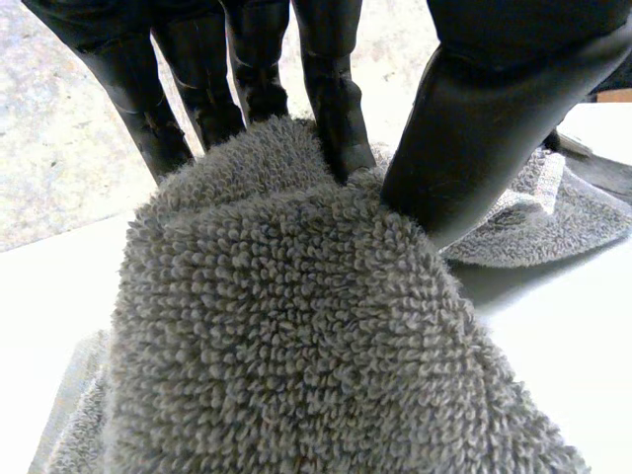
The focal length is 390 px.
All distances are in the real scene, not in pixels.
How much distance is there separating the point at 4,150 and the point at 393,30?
697mm

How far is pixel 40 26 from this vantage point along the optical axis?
1.655 feet

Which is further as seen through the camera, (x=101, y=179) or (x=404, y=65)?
(x=404, y=65)

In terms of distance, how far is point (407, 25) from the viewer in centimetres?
78.5

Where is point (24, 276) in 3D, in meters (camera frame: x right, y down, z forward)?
(-0.359, 0.044, 0.471)

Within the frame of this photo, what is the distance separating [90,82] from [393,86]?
55.8 cm

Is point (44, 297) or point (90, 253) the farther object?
point (90, 253)

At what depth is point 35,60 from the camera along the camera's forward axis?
1.673 feet

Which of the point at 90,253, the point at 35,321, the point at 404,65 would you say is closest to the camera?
the point at 35,321

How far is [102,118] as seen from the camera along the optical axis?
1.856 ft

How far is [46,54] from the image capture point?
51.4 cm

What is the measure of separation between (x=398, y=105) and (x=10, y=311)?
2.458 feet

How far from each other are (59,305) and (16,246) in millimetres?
238

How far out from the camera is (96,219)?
59.8cm

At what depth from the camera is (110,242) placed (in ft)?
1.709

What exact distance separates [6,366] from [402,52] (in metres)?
0.814

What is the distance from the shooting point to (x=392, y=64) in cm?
79.4

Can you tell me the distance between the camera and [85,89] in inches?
21.49

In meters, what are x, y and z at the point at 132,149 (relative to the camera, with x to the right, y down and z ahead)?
(-0.285, -0.141, 0.597)

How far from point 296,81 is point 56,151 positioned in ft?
1.317

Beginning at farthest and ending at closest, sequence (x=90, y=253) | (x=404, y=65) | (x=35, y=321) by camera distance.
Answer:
(x=404, y=65) > (x=90, y=253) > (x=35, y=321)

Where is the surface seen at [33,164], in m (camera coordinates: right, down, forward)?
(-0.398, -0.107, 0.539)

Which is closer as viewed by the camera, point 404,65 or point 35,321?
point 35,321
